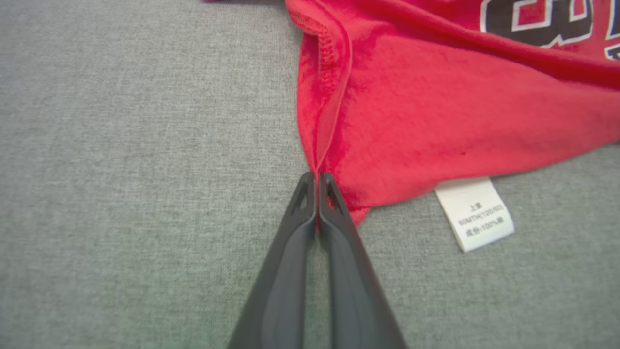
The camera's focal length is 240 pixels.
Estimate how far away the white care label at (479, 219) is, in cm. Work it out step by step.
Physical span ≈ 2.9 cm
Edge pixels: (461, 179), (490, 243)
Span in the image = √((490 - 461)² + (243 - 179)²) = 70 px
Distance = focal length × physical span / span in the image = 240 × 2.9 / 70 = 9.9 cm
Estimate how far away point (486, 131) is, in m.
0.11
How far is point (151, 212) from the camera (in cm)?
9.6
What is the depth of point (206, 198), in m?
0.10
